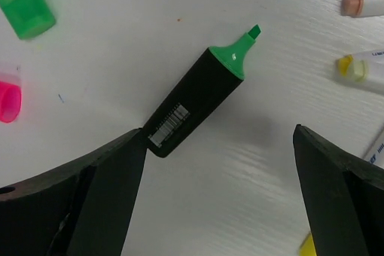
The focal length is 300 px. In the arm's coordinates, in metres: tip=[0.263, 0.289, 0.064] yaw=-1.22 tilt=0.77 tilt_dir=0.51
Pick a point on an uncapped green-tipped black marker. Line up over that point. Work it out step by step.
Uncapped green-tipped black marker: pixel (194, 100)
Where the gripper would land: (230, 120)
Gap right in the image ≈ -0.018 m
Gap up in the image ≈ 0.014 m
Image right, in the arm's axes = (cos(yaw), sin(yaw)) = (cos(-1.22), sin(-1.22)) = (0.344, -0.939)
Image up, in the arm's axes = (-sin(yaw), cos(yaw)) = (0.939, 0.344)
Move = gap right × image right + gap up × image up = -0.018 × (0.344, -0.939) + 0.014 × (0.939, 0.344) = (0.007, 0.022) m
New position = tip + move = (0.263, 0.289) + (0.007, 0.022) = (0.270, 0.311) m
Distance to move = √(0.007² + 0.022²) = 0.023 m
Already lined up (within 0.02 m)? 0.023 ≥ 0.02, so no
